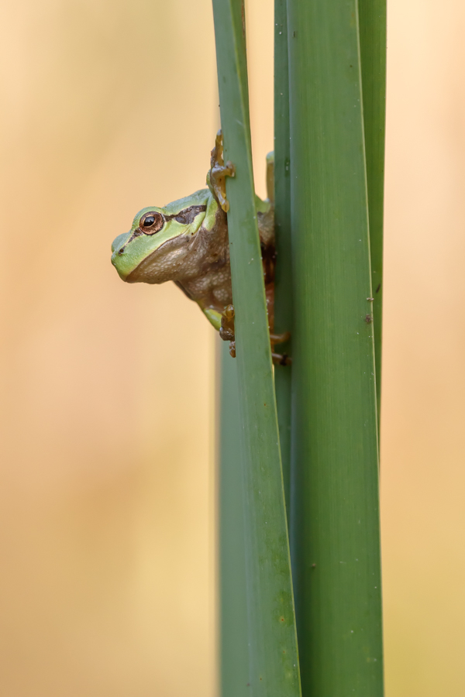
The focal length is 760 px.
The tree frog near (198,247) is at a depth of 11 cm.
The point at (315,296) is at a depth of 8 cm.
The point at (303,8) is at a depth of 7 cm.
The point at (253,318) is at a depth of 7 cm.
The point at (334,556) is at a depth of 7 cm.
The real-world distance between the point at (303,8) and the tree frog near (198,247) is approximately 5 cm.
